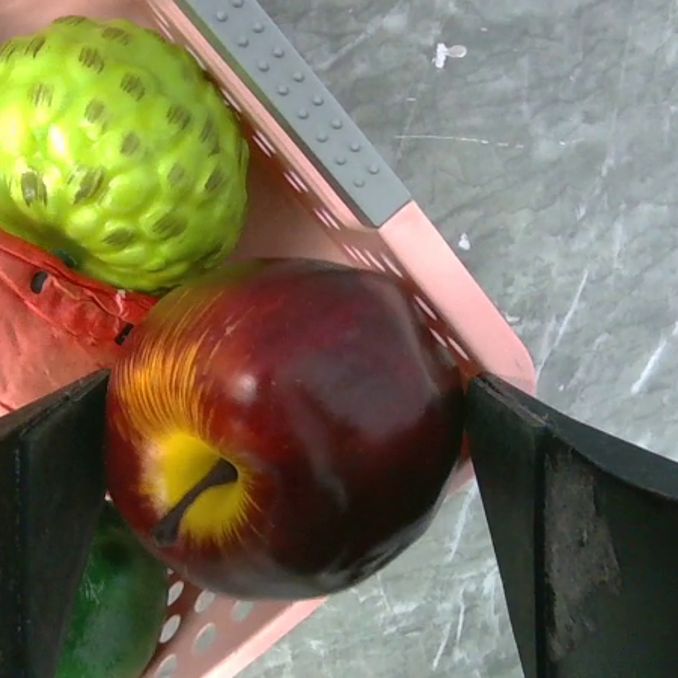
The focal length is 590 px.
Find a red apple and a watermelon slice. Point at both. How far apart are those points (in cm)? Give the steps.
Red apple: pixel (285, 395), depth ≈ 10.3 cm
Watermelon slice: pixel (5, 324), depth ≈ 12.1 cm
Difference in the image plane ≈ 6.0 cm
Depth difference = 12.1 - 10.3 = 1.8 cm
Distance = sqrt(difference in the image plane^2 + depth difference^2) = sqrt(6.0^2 + 1.8^2) = 6.3 cm
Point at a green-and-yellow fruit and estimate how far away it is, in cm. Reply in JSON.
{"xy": [104, 151], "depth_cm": 13.1}
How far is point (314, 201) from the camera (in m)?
0.18
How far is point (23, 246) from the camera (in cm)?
12.4
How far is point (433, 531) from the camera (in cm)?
24.8
